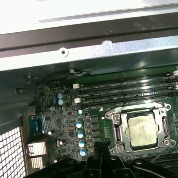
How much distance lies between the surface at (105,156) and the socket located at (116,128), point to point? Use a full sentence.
The actual distance between the surface at (105,156) and the socket located at (116,128) is close to 0.103 metres.

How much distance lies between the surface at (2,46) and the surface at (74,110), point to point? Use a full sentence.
The actual distance between the surface at (2,46) and the surface at (74,110) is close to 0.160 metres.

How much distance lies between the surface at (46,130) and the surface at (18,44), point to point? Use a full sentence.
The actual distance between the surface at (46,130) and the surface at (18,44) is close to 0.175 metres.

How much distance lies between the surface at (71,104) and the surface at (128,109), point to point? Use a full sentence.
The actual distance between the surface at (71,104) and the surface at (128,109) is close to 0.087 metres.

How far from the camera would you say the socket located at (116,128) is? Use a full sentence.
Judging by eye, the socket located at (116,128) is 0.221 metres from the camera.

